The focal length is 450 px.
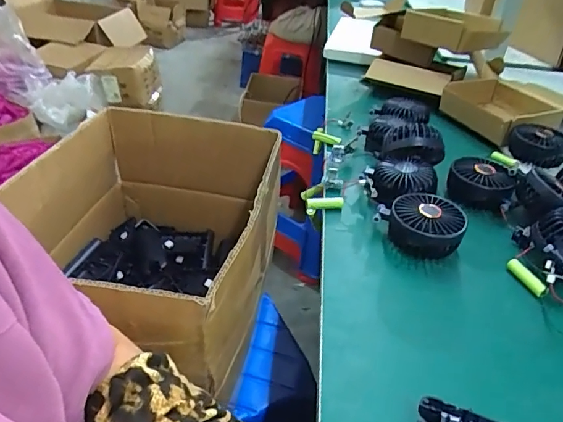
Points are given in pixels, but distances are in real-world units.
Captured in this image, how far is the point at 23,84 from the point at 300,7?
1194 mm

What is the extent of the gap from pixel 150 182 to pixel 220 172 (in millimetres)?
122

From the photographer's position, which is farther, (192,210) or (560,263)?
(192,210)

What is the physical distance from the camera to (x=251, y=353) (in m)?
0.680

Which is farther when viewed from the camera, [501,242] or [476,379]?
[501,242]

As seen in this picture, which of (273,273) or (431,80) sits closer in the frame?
(431,80)

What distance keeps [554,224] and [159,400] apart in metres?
0.464

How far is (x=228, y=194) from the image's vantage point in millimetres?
704

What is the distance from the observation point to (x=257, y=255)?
499 mm

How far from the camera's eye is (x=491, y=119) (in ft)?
2.819

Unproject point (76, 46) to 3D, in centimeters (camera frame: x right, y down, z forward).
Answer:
(-94.8, -76.2, 209.2)

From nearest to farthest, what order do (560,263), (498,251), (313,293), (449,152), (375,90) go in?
(560,263), (498,251), (449,152), (375,90), (313,293)

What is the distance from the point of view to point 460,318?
46.0 cm

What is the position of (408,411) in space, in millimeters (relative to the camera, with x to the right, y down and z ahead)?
(104, 164, 369)

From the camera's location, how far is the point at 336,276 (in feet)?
1.646

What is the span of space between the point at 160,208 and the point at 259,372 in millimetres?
304

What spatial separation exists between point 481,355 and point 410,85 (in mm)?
604

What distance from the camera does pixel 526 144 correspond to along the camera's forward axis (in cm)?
69.9

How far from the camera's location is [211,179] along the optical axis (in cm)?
69.6

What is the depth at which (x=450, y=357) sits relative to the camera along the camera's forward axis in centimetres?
41.4

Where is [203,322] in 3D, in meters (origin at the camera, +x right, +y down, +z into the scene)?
(-0.065, 0.093, 0.379)

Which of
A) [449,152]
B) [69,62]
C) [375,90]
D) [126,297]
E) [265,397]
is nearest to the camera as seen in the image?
[126,297]

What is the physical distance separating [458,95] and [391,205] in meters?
0.441
